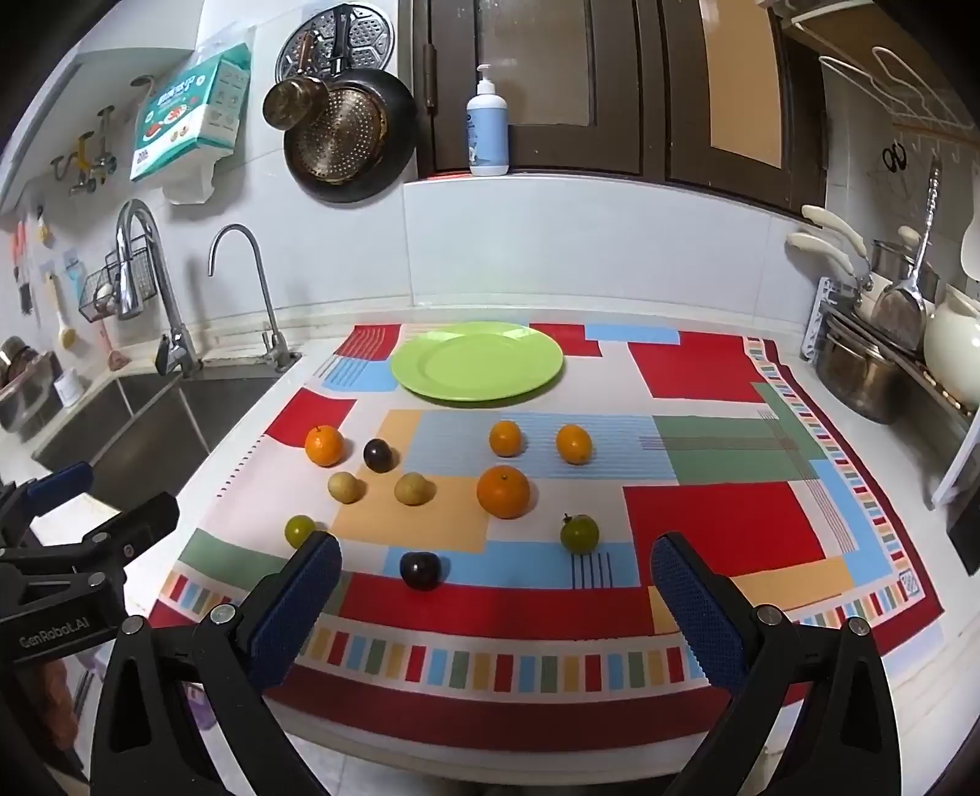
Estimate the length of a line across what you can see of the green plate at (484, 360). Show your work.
Actual span ≈ 21.9 cm
Edges: (391, 367), (563, 355)
Span in the image = sqrt((563 - 391)^2 + (367 - 355)^2) = 172 px
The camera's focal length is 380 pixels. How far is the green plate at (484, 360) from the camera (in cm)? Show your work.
Depth = focal length * actual span / span in the image = 380 * 21.9 / 172 = 48.4 cm
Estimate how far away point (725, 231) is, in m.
0.453
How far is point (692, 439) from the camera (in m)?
0.357
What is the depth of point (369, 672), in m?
0.184
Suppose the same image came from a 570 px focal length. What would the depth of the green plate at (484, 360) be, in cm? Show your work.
Depth = focal length * actual span / span in the image = 570 * 21.9 / 172 = 72.6 cm
